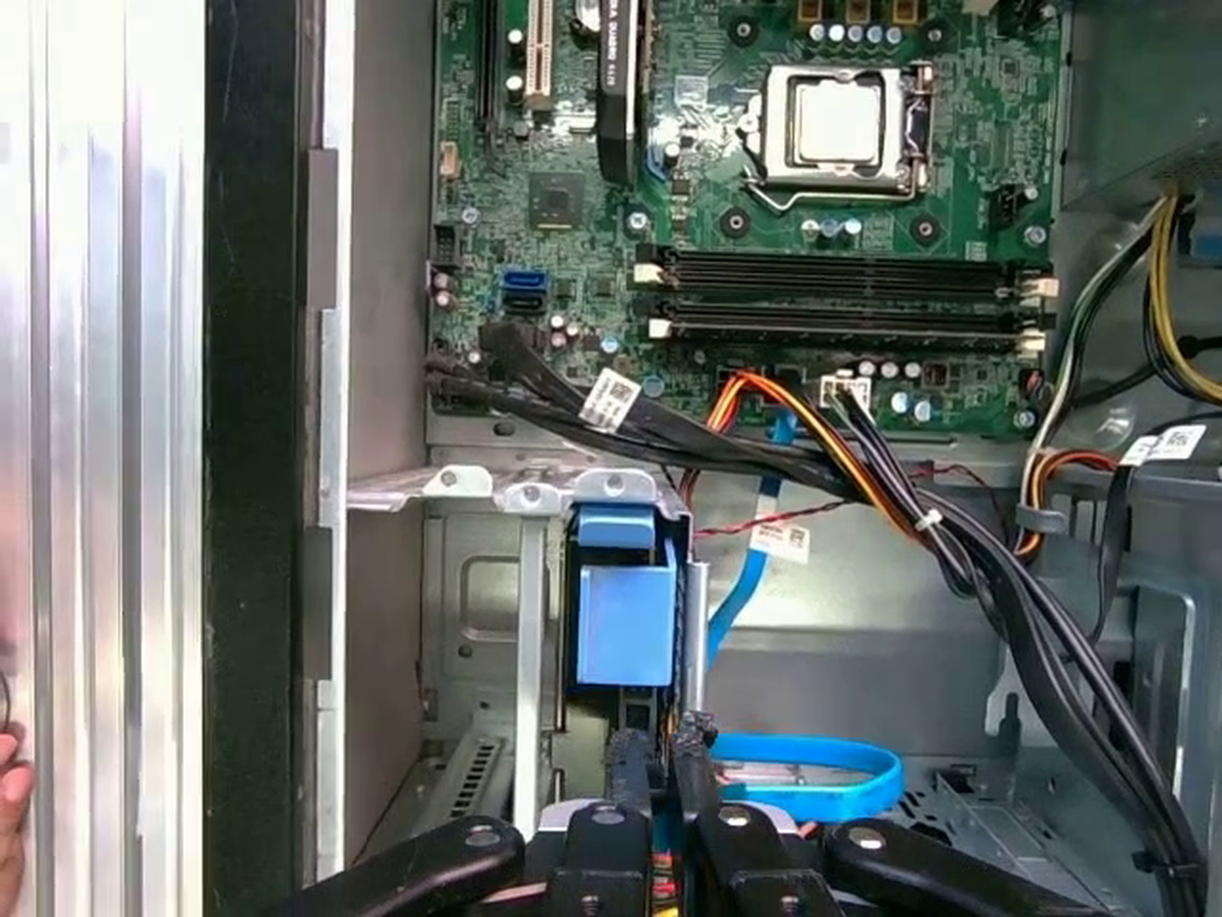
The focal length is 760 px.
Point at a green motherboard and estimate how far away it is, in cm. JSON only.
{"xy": [527, 201], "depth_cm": 29.9}
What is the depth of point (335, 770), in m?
0.158
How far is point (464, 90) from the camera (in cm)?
29.7
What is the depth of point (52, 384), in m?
0.322
